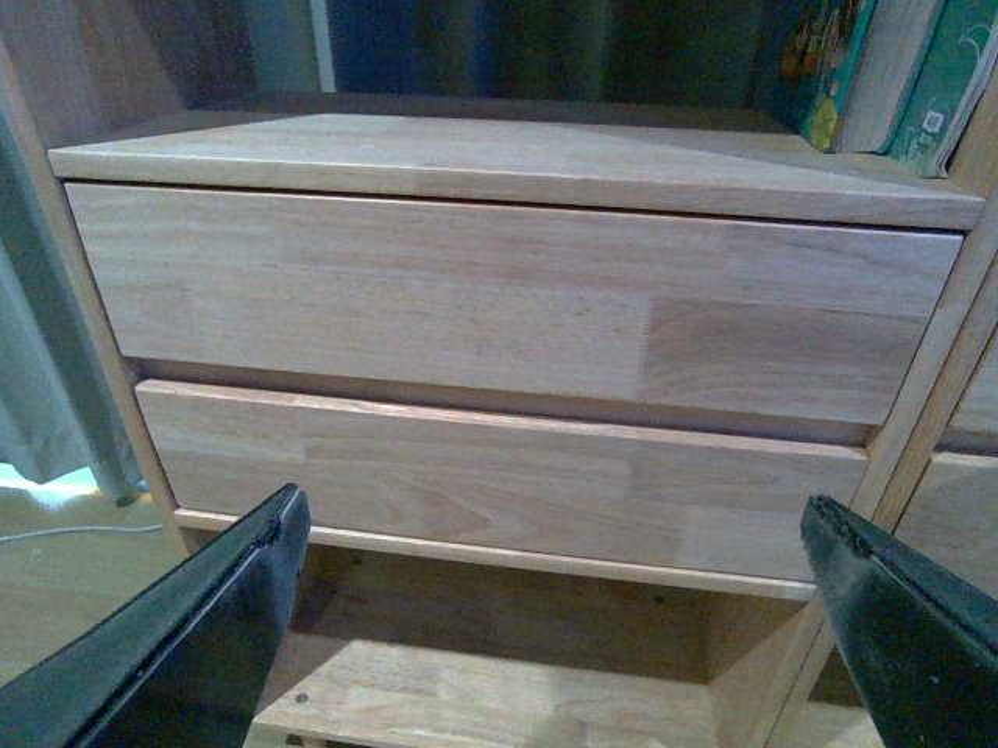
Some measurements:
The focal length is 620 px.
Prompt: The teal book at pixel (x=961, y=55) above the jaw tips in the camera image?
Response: Yes.

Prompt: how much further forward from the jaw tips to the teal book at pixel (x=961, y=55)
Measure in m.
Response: 0.316

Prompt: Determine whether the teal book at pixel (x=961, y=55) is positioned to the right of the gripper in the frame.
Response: Yes.

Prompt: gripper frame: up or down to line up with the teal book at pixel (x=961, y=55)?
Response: up

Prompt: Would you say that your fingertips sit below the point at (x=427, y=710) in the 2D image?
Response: No.

